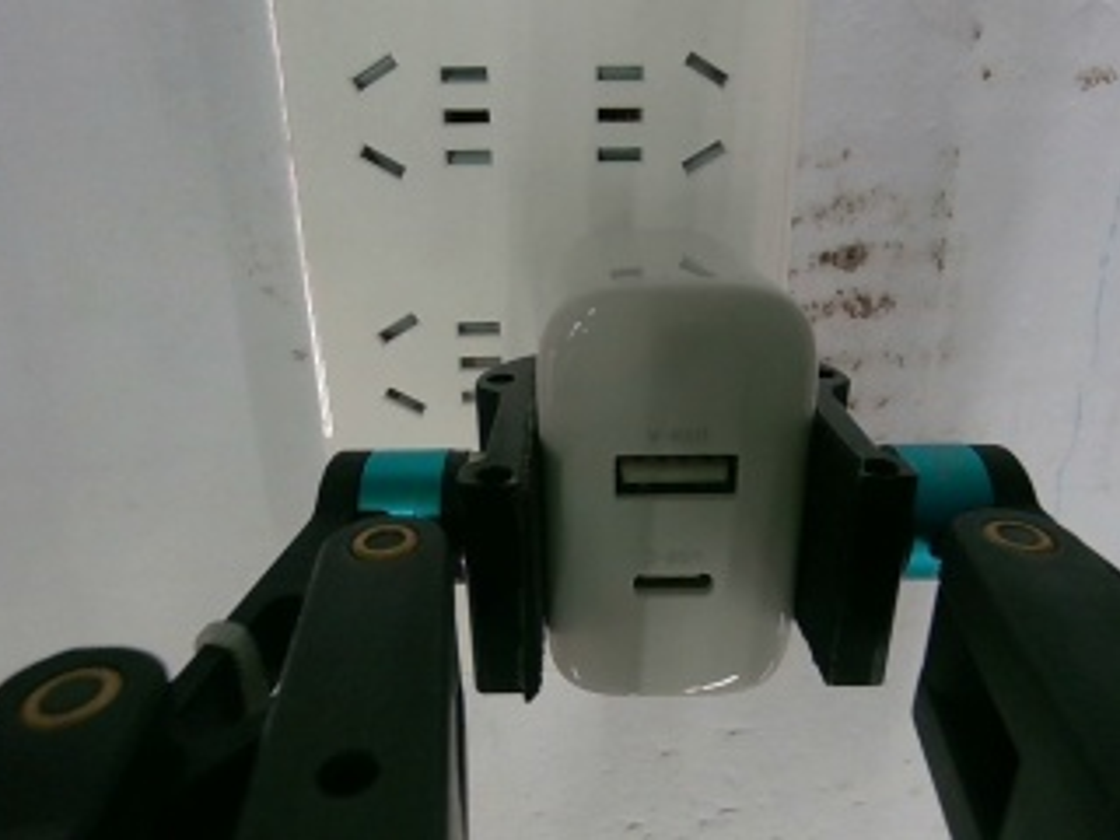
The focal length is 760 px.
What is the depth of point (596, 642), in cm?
9.9
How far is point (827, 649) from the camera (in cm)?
9.2
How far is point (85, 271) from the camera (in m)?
0.159
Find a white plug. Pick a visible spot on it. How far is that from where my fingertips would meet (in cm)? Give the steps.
Where the fingertips would meet: at (639, 477), depth ~ 11.2 cm
White plug: at (677, 376), depth ~ 8.9 cm
Ahead = object depth - fingertip depth = 8.9 - 11.2 = -2.3 cm
Right of the fingertips ~ 0.3 cm
Down from the fingertips ~ -1.4 cm
Distance = sqrt(ahead**2 + right**2 + down**2) = sqrt((-2.3)**2 + 0.3**2 + (-1.4)**2) = 2.7 cm
